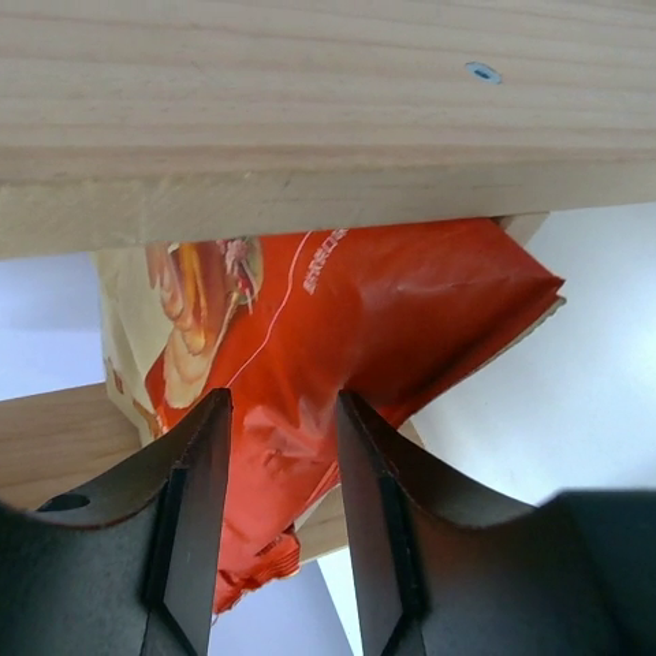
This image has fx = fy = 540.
| the bag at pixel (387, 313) fingertip range | 4.1 centimetres |
